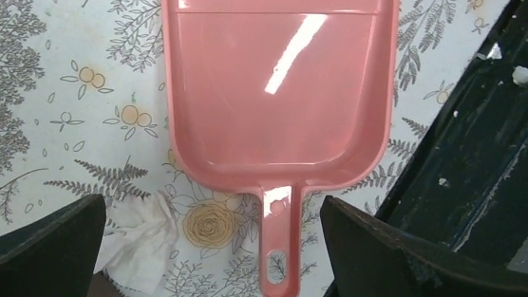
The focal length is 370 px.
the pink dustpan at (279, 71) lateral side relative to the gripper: right
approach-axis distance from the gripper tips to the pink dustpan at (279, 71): 119 mm
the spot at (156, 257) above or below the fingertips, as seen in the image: below
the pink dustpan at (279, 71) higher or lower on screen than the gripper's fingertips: higher
